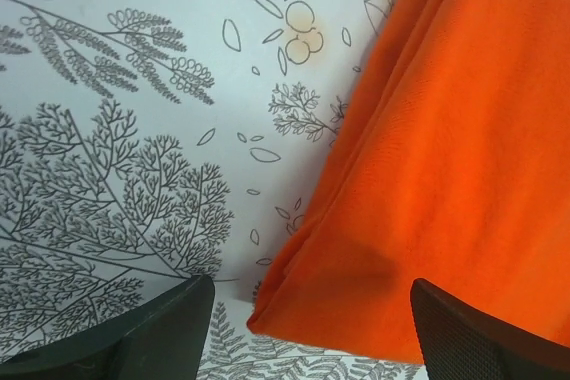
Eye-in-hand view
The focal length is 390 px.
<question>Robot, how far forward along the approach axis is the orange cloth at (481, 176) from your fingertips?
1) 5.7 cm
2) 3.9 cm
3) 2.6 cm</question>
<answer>2</answer>
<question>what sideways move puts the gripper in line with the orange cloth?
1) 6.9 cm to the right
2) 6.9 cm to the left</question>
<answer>1</answer>
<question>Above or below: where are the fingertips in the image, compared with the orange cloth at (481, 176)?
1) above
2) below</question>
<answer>2</answer>
